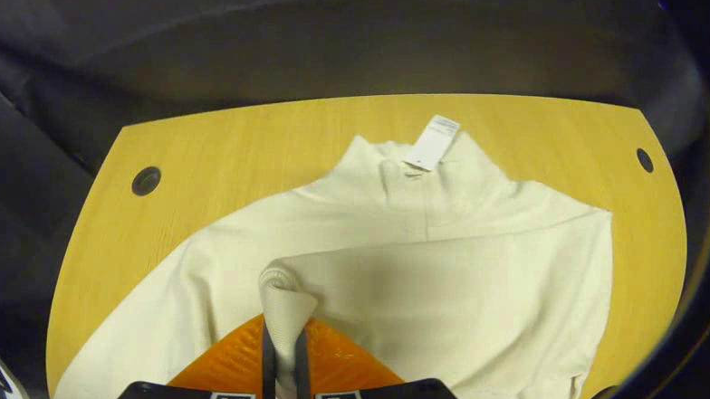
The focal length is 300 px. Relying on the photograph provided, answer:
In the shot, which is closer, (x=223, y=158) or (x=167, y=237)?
(x=167, y=237)

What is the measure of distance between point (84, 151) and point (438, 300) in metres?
0.813

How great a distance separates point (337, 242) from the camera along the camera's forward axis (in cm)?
29.5

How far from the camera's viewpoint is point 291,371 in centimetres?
9.5

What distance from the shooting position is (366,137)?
381 mm

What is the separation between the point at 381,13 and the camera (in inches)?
11.66

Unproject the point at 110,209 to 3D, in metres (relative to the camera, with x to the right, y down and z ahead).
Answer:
(-0.379, 0.025, 0.338)

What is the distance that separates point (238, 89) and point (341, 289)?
369 millimetres

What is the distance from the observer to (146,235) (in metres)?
0.314

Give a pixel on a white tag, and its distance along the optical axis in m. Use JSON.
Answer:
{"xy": [434, 142], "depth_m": 0.357}

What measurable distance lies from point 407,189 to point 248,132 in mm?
248

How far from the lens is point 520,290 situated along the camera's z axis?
240 millimetres

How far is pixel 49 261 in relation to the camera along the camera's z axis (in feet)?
1.565

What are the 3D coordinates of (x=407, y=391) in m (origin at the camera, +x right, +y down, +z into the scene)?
(0.022, 0.069, 0.074)

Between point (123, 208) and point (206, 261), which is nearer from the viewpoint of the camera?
point (206, 261)

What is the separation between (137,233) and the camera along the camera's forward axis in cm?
31.5

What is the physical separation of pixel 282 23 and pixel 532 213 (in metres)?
0.400

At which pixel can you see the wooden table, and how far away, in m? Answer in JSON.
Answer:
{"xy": [263, 140], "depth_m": 0.388}

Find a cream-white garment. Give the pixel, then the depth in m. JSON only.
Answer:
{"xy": [426, 258], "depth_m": 0.274}

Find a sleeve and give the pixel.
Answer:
(286, 299)

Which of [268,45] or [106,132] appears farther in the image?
[106,132]
